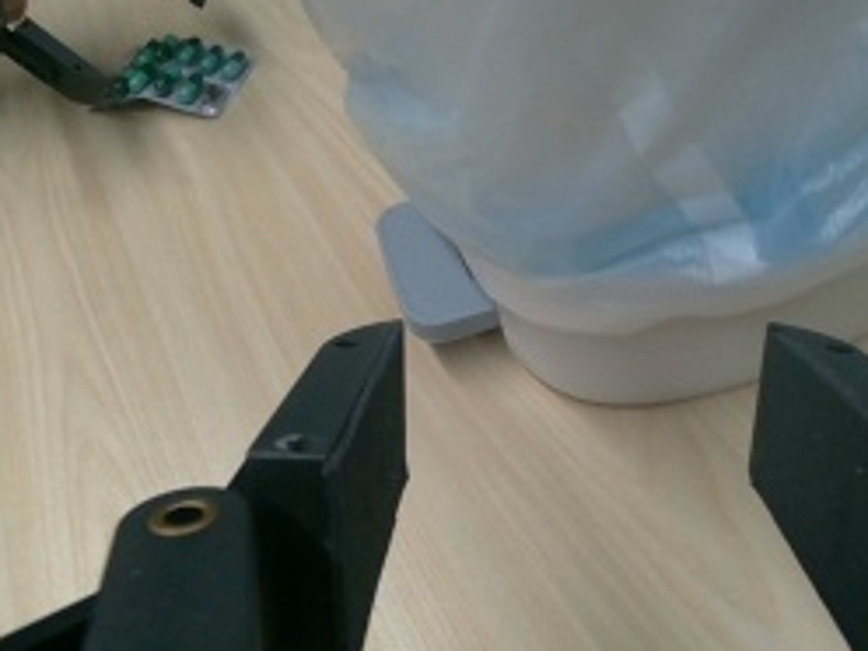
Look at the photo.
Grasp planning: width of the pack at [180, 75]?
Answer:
About 6.3 centimeters, judging by the image.
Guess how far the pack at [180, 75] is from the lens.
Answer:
That's 41.6 centimeters.
